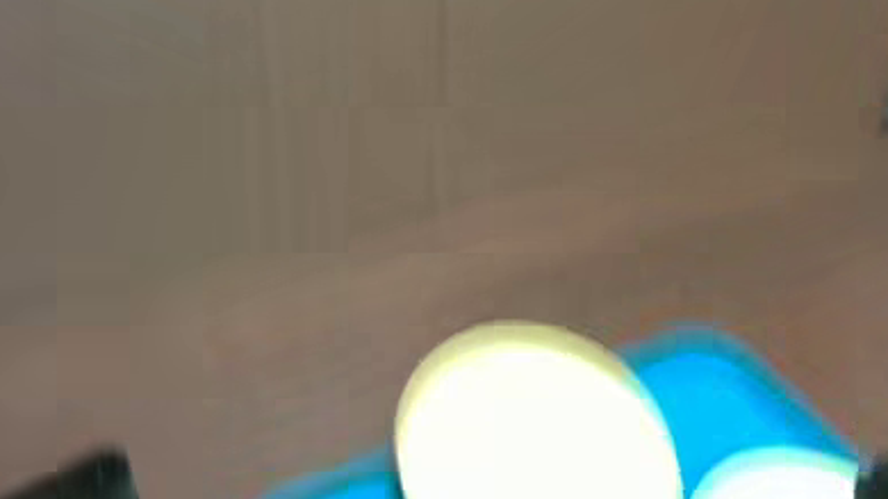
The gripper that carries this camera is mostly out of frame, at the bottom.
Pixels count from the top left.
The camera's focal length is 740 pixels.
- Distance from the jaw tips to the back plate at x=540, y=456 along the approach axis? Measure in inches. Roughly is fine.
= 12
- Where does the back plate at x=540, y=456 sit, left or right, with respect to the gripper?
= right
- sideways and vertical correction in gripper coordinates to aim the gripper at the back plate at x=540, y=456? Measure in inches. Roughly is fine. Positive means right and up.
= 1, -12
